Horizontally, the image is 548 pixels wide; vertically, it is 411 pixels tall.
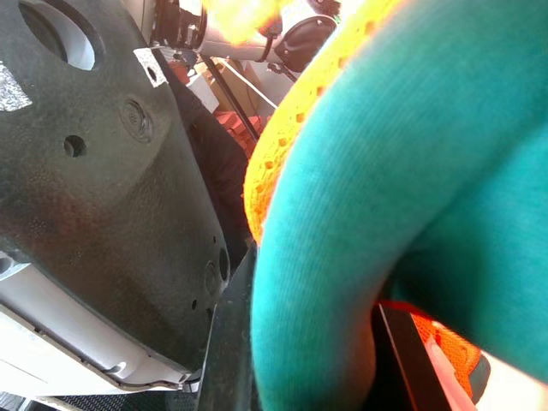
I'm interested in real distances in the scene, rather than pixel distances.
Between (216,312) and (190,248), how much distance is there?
0.165 meters

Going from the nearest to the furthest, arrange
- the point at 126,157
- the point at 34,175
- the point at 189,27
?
the point at 34,175, the point at 126,157, the point at 189,27

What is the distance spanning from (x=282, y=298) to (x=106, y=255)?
0.134m

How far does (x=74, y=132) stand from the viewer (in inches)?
6.04

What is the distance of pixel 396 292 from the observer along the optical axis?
0.202 feet

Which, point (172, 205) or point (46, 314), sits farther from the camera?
point (172, 205)

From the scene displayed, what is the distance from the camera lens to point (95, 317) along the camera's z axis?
0.153 metres

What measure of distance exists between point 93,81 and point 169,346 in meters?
0.152

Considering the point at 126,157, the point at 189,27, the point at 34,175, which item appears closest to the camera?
the point at 34,175

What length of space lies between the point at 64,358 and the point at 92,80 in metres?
0.138

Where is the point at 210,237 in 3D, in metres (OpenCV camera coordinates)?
(-0.045, 0.025, 0.256)

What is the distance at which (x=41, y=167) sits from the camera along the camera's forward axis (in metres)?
0.135

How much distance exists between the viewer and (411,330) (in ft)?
0.213

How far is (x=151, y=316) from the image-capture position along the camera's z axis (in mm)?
183

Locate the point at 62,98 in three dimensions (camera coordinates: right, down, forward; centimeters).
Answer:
(-9.5, -4.9, 15.3)

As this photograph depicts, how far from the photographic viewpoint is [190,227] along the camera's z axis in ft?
0.757

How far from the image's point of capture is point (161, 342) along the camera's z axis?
19.0 cm

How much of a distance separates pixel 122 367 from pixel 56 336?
0.041 meters

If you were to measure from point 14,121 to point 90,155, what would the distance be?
0.111 feet

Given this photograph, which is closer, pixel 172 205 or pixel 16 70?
pixel 16 70

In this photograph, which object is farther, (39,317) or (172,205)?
(172,205)

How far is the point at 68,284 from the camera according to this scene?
5.51 inches

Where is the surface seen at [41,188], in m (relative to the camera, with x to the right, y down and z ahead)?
(-0.091, -0.007, 0.133)
